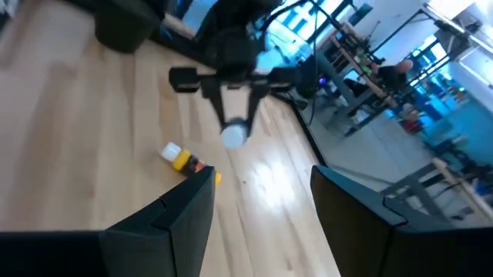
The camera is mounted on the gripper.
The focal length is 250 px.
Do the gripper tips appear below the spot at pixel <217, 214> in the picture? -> No
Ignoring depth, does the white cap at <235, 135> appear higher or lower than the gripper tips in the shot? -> Higher
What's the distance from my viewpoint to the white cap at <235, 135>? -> Roughly 36.7 cm
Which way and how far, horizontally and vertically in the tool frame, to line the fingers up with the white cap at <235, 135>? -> Left 2.7 cm, then down 7.2 cm
